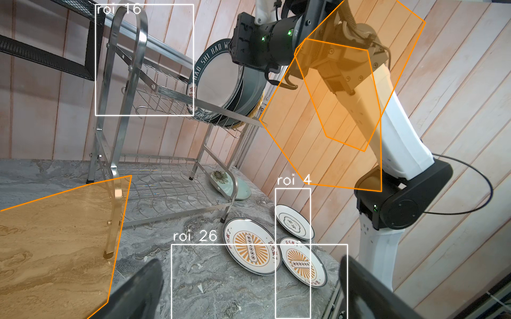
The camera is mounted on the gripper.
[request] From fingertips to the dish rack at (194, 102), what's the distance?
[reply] Around 0.277 meters.
